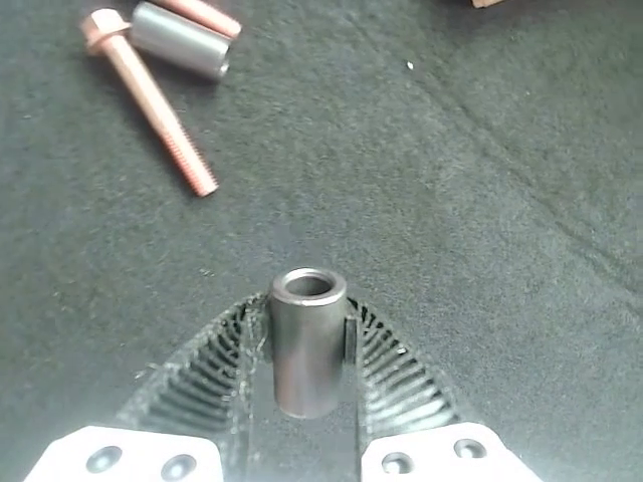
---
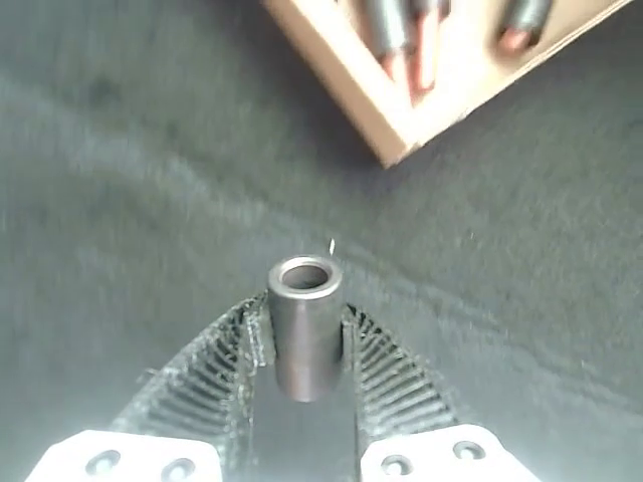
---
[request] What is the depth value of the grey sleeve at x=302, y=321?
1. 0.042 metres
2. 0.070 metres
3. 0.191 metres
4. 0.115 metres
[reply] 4
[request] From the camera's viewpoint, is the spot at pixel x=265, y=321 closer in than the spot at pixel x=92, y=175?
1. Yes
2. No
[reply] 1
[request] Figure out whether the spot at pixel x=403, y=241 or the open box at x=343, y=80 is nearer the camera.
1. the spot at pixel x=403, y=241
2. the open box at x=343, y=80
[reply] 2
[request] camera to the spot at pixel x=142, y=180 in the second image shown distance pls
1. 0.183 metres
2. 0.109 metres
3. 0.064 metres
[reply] 1
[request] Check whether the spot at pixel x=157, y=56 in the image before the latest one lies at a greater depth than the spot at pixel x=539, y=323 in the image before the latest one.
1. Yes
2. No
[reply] 2
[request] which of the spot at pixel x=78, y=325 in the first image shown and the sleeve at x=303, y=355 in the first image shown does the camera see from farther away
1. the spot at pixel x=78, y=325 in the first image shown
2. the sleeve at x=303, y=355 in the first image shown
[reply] 1
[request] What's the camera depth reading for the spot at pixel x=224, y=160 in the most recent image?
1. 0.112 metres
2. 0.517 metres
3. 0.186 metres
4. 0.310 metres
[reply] 3
